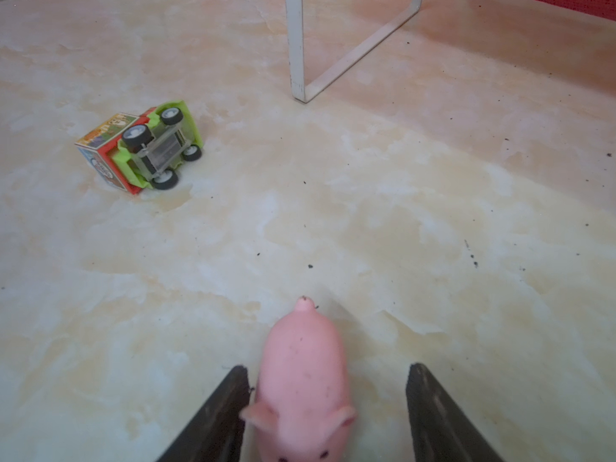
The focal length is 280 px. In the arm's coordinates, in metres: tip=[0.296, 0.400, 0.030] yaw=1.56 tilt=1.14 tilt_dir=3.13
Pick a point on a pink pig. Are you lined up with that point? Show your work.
Pink pig: at (302, 413)
Where the gripper would land, going straight down: (326, 382)
Gap right in the picture ≈ -0.007 m
Gap up in the picture ≈ -0.010 m
Picture right, in the arm's axes = (cos(yaw), sin(yaw)) = (cos(1.56), sin(1.56)) = (0.011, 1.000)
Picture up, in the arm's axes = (-sin(yaw), cos(yaw)) = (-1.000, 0.011)
Move = gap right · picture right + gap up · picture up = -0.007 · (0.011, 1.000) + (-0.010) · (-1.000, 0.011) = (0.010, -0.007) m
Target = tip + move = (0.296, 0.400) + (0.010, -0.007) = (0.306, 0.393) m
Distance to move = √(0.010² + (-0.007)²) = 0.012 m
Lined up (within 0.02 m)? 0.012 < 0.02, so yes
